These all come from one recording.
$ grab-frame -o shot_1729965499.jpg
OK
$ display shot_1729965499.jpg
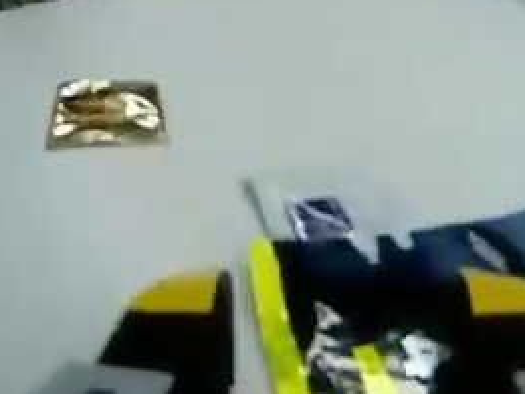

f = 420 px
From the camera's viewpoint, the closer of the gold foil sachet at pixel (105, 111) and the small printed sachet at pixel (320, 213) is the small printed sachet.
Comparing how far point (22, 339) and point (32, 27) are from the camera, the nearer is point (22, 339).
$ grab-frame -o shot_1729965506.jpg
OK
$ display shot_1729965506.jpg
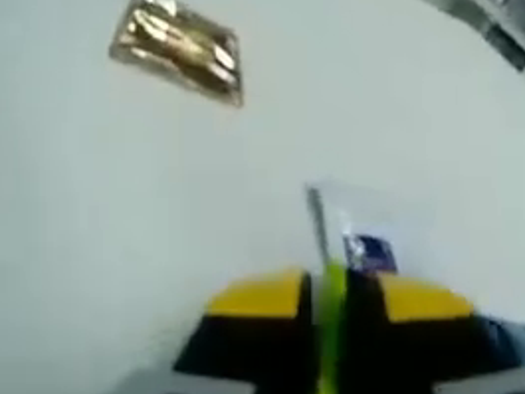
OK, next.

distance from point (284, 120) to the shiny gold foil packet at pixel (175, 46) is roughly 0.066 metres
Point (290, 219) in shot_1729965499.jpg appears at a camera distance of 0.176 metres.
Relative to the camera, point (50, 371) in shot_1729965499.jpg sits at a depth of 0.112 metres.
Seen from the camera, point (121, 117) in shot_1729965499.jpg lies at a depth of 0.221 metres.
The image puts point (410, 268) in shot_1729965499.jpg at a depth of 0.146 metres.
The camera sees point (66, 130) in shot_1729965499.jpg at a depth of 0.207 metres.
